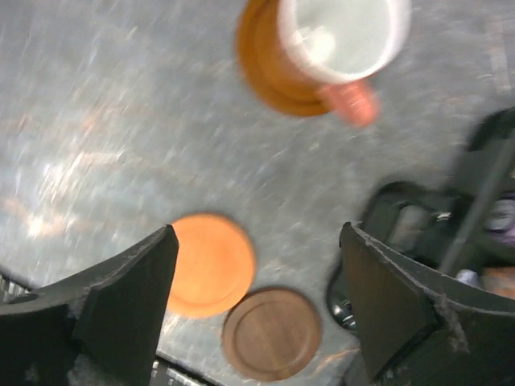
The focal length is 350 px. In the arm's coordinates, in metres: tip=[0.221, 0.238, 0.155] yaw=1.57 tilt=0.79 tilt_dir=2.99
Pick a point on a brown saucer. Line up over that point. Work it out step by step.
Brown saucer: at (272, 326)
Spot straight below the gripper: (234, 195)
Gap right in the image ≈ 0.033 m
Gap up in the image ≈ -0.118 m
Image right, in the arm's axes = (cos(yaw), sin(yaw)) = (cos(1.57), sin(1.57)) = (0.001, 1.000)
Image up, in the arm's axes = (-sin(yaw), cos(yaw)) = (-1.000, 0.001)
Move = gap right · image right + gap up · image up = 0.033 · (0.001, 1.000) + (-0.118) · (-1.000, 0.001) = (0.118, 0.033) m
Target = tip + move = (0.221, 0.238) + (0.118, 0.033) = (0.339, 0.271) m
Length of the move = √(0.118² + 0.033²) = 0.123 m
Lined up already (within 0.02 m)? 0.123 ≥ 0.02, so no
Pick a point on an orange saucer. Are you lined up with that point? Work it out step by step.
Orange saucer: at (215, 259)
Spot straight below the gripper: (234, 195)
Gap right in the image ≈ -0.017 m
Gap up in the image ≈ -0.054 m
Image right, in the arm's axes = (cos(yaw), sin(yaw)) = (cos(1.57), sin(1.57)) = (0.001, 1.000)
Image up, in the arm's axes = (-sin(yaw), cos(yaw)) = (-1.000, 0.001)
Move = gap right · image right + gap up · image up = -0.017 · (0.001, 1.000) + (-0.054) · (-1.000, 0.001) = (0.054, -0.017) m
Target = tip + move = (0.221, 0.238) + (0.054, -0.017) = (0.275, 0.221) m
Length of the move = √(0.054² + (-0.017)²) = 0.057 m
Lined up (within 0.02 m)? 0.057 ≥ 0.02, so no
